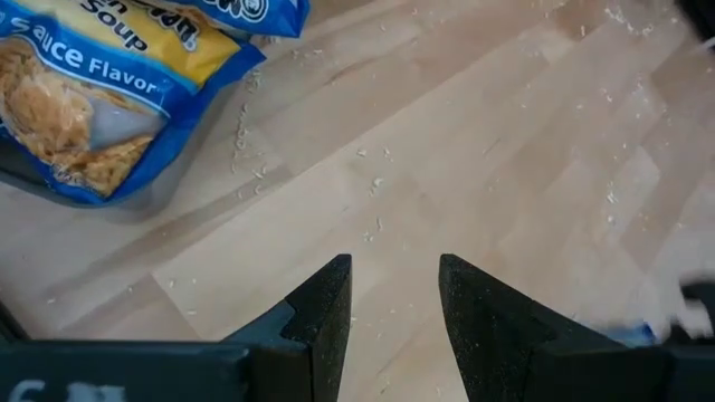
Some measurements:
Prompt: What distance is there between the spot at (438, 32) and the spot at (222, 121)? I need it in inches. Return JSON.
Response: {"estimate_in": 8.7}

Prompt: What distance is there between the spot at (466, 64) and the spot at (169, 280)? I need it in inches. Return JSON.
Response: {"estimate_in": 12.2}

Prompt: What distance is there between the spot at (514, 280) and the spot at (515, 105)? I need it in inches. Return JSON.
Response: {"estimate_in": 6.8}

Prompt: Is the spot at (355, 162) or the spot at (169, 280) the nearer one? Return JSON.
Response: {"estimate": "spot at (169, 280)"}

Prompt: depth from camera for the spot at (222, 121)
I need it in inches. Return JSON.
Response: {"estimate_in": 9.7}

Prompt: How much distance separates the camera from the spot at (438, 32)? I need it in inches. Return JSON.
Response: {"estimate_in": 13.5}

